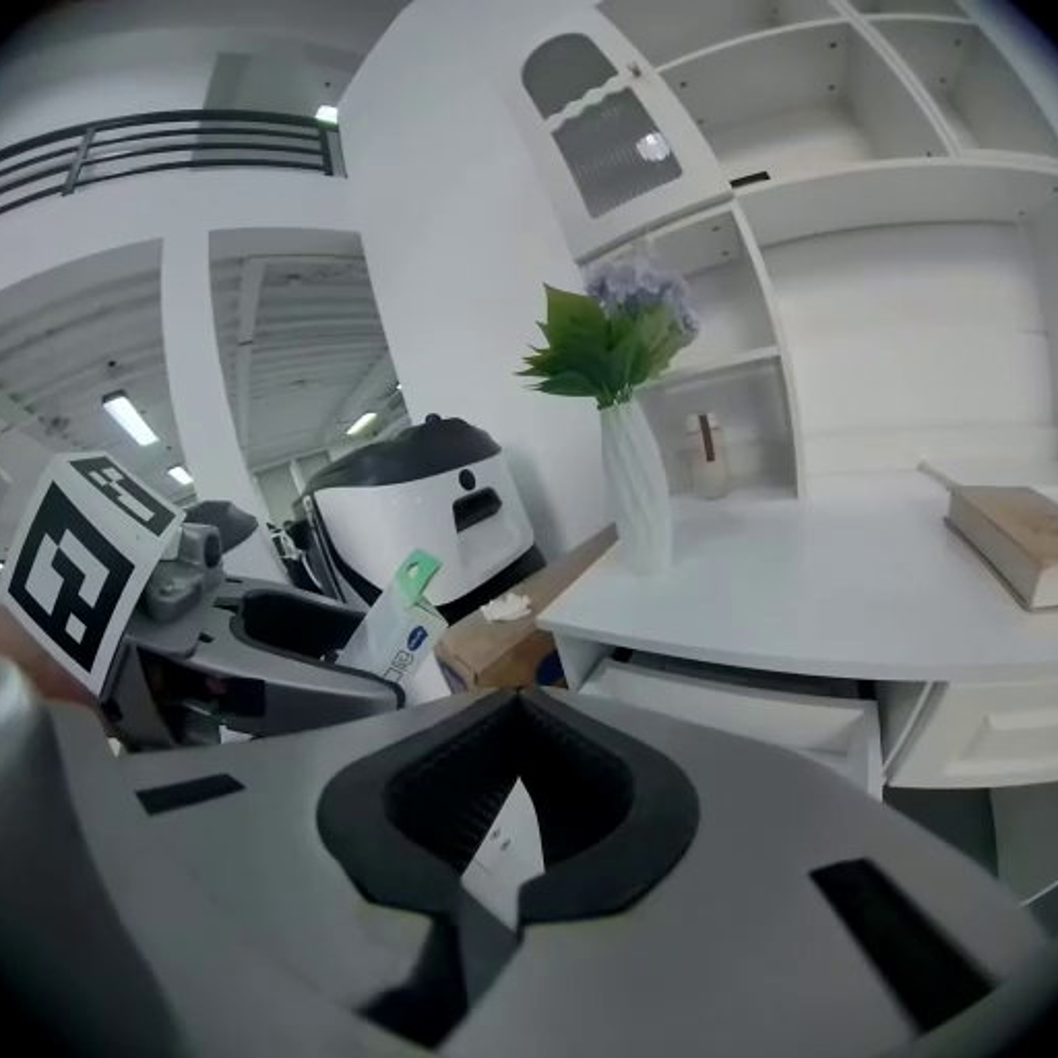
Do you think the brown cardboard box at (480,651) or the drawer at (773,713) is closer to the camera? the drawer
From this photo, how wide is the vase? 2.6 in
